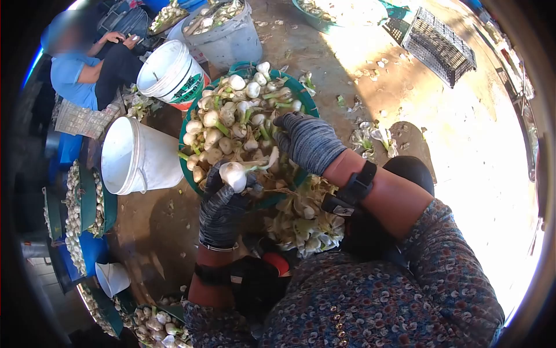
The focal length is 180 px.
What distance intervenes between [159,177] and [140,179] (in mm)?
123

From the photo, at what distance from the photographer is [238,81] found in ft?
1.798

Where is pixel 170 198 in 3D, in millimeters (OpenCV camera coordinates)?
(-568, 112, 804)

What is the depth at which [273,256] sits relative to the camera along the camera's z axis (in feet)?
2.019

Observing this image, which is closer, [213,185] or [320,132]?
[320,132]

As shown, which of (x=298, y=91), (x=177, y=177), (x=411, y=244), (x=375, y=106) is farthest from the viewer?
(x=177, y=177)

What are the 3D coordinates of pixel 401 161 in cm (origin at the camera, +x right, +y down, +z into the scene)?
(26.0, -3.4, 31.4)

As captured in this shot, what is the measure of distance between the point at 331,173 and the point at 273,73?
0.509m

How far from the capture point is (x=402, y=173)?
1.003 feet

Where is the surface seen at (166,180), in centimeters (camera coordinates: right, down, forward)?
(-50.7, 1.3, 68.4)

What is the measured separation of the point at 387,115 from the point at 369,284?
725 mm

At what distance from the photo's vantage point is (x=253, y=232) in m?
0.714

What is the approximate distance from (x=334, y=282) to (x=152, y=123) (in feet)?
3.902

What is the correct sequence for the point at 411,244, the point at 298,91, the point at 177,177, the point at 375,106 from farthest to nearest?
the point at 177,177 > the point at 375,106 > the point at 298,91 > the point at 411,244

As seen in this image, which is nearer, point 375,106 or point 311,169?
point 311,169

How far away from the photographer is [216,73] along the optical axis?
2.694ft

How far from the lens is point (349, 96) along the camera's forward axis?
695 millimetres

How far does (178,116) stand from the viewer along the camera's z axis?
82.7cm

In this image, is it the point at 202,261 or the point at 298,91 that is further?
the point at 298,91

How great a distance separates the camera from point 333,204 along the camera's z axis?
10.70 inches

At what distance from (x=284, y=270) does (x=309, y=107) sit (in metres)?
0.582

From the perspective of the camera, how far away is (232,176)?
26.7cm

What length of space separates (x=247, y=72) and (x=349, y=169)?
58.9 centimetres
